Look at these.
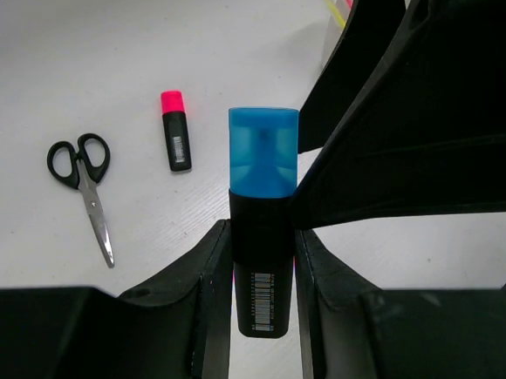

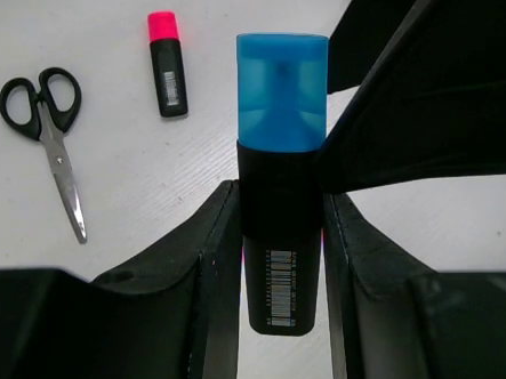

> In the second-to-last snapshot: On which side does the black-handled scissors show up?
left
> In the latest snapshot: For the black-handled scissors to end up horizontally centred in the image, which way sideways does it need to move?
right
